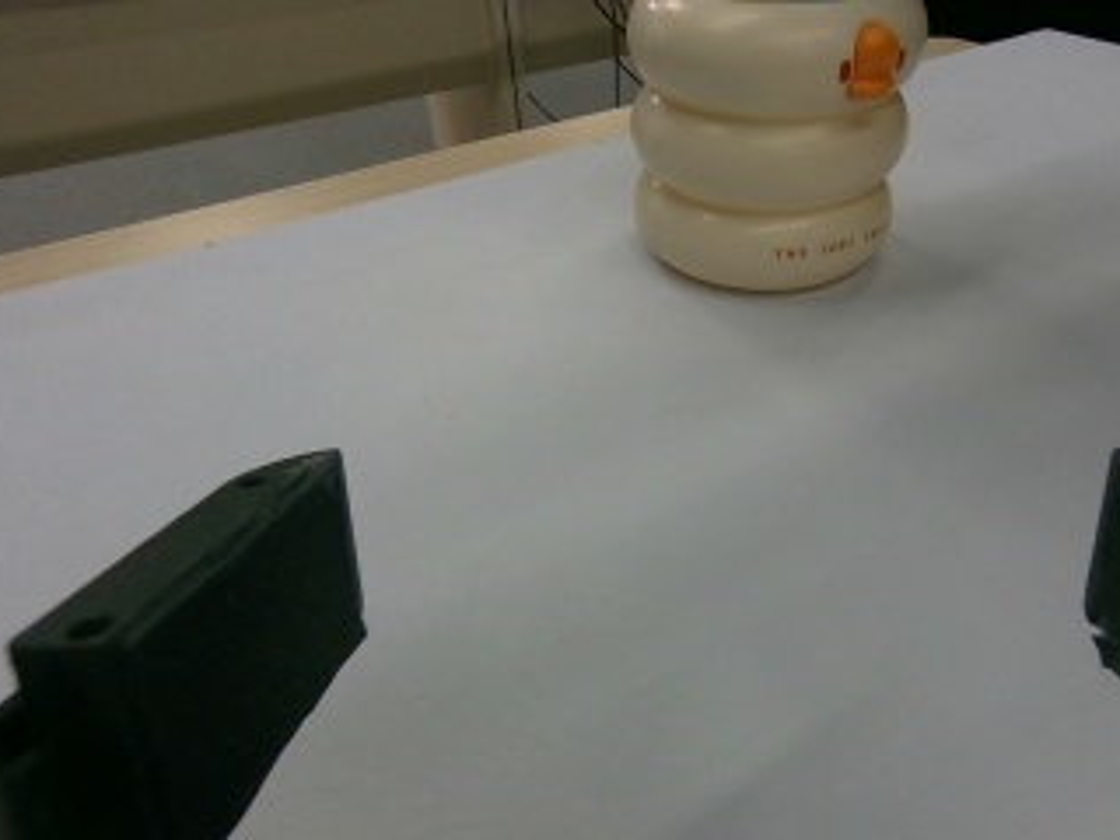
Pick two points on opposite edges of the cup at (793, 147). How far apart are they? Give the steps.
True span ≈ 9.8 cm
Opposite edges: (635, 147), (904, 147)
Apparent span = 904 - 635 = 269 px
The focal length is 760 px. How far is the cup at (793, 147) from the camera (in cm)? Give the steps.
Depth = focal length * true span / apparent span = 760 * 9.8 / 269 = 27.7 cm
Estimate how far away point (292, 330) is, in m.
0.282
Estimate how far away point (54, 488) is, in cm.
21.9
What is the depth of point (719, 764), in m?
0.159
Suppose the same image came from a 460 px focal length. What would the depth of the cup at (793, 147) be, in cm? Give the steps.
Depth = focal length * true span / apparent span = 460 * 9.8 / 269 = 16.8 cm
